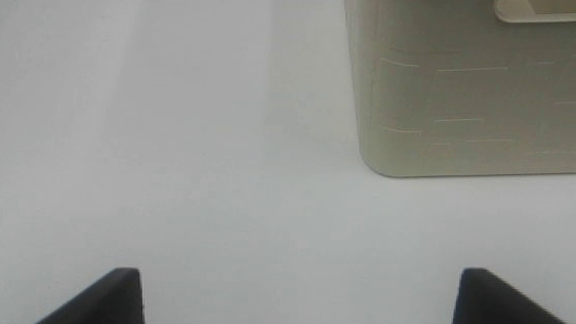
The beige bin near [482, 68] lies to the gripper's right.
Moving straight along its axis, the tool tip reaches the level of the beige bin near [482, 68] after 8.1 in.
